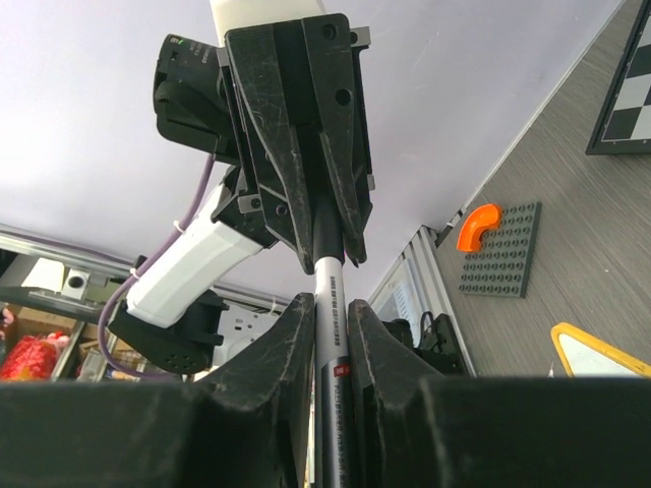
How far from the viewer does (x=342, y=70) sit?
0.673 ft

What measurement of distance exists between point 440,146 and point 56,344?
3958 mm

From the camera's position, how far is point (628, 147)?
0.443 metres

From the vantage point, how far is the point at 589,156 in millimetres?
514

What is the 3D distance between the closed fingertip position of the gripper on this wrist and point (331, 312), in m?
0.017

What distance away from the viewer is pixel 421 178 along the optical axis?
2.541 ft

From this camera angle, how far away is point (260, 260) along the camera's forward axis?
86.9 centimetres

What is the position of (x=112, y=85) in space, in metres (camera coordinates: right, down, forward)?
(-0.309, -0.230, 0.649)

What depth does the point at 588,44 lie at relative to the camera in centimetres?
59.3

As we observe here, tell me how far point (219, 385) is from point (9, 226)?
3.024 feet

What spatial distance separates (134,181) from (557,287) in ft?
2.176

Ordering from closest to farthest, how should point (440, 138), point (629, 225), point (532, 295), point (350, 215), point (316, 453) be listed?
1. point (316, 453)
2. point (350, 215)
3. point (629, 225)
4. point (532, 295)
5. point (440, 138)

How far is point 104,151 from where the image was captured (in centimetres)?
71.6

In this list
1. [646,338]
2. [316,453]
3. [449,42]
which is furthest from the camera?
[449,42]

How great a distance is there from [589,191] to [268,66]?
444 millimetres

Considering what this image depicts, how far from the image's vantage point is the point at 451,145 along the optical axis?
0.736 m

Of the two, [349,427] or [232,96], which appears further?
[232,96]

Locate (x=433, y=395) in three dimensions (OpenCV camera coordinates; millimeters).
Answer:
(9, 12, 35)

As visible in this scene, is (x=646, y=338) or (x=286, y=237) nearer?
(x=286, y=237)

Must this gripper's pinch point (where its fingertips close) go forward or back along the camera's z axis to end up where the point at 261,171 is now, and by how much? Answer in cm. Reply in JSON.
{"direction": "forward", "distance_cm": 8.4}

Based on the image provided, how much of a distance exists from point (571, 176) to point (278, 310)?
1.959 ft

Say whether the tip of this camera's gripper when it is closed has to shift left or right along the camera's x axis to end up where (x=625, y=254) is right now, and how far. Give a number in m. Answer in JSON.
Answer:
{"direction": "right", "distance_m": 0.302}

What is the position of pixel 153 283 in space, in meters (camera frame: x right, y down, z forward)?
(-0.171, 0.039, 0.443)

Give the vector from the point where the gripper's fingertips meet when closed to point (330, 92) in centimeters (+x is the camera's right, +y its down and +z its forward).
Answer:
(0.0, -9.0, 5.4)

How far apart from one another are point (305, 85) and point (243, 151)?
0.053 metres

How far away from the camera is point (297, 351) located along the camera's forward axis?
0.307 ft

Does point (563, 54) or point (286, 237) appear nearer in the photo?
point (286, 237)
